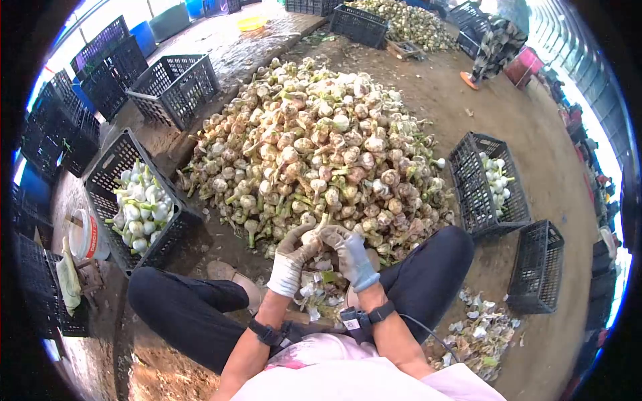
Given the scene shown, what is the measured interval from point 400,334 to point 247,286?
470 millimetres

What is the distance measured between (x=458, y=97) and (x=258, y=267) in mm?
1588

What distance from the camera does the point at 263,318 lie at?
30.5 cm

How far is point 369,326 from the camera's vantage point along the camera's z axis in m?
0.32

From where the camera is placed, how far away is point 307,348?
30.4 cm

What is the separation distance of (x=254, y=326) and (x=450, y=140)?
3.972 feet

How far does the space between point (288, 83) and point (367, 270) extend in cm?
72.1

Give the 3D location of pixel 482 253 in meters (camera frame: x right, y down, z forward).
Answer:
(0.669, 0.214, 0.660)

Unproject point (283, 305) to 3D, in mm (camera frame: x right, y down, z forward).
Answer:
(-72, 184, 331)

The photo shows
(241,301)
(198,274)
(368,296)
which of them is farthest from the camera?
(198,274)

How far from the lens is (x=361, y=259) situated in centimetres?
36.5

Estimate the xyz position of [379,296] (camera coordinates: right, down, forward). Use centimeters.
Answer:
(10.1, 17.2, 34.0)

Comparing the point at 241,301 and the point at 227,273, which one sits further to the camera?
the point at 227,273

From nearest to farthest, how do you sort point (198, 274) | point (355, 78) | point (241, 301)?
point (241, 301) < point (198, 274) < point (355, 78)

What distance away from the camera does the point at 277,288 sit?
0.33 meters

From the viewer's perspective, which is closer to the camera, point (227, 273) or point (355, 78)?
point (227, 273)

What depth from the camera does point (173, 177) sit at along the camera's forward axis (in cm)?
65.7

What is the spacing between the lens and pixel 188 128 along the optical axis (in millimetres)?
700

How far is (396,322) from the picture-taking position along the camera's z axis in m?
0.31

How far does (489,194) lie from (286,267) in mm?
736

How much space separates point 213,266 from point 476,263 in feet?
3.29

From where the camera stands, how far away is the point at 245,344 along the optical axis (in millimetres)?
282

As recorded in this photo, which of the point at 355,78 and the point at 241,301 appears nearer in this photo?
the point at 241,301
